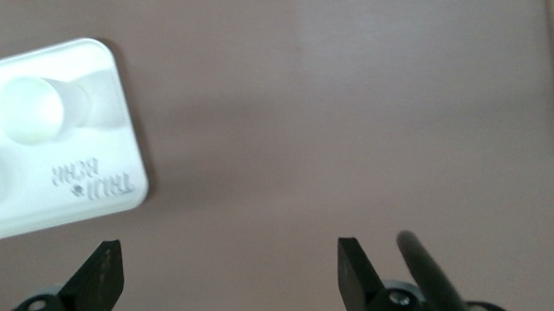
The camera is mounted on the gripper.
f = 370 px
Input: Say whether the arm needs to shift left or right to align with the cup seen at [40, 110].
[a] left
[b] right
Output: [a] left
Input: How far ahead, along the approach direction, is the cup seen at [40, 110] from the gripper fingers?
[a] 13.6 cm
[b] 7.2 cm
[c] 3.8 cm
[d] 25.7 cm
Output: [d] 25.7 cm
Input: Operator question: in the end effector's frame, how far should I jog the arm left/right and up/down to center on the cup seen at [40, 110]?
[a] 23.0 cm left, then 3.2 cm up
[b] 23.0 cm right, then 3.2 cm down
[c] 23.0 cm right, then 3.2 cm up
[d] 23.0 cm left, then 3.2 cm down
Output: [a] 23.0 cm left, then 3.2 cm up
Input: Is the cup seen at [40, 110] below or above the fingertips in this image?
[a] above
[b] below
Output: [a] above
